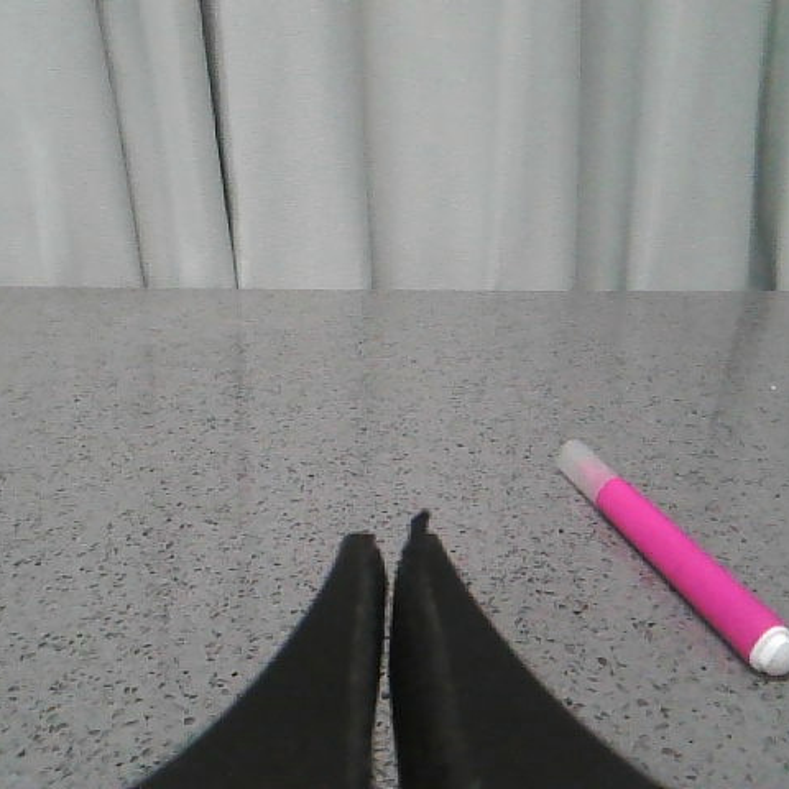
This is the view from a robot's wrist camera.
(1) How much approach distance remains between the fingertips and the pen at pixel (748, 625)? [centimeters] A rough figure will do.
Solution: about 10 cm
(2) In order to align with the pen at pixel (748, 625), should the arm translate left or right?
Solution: right
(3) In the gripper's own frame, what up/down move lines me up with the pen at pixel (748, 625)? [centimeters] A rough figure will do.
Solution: down: 8 cm
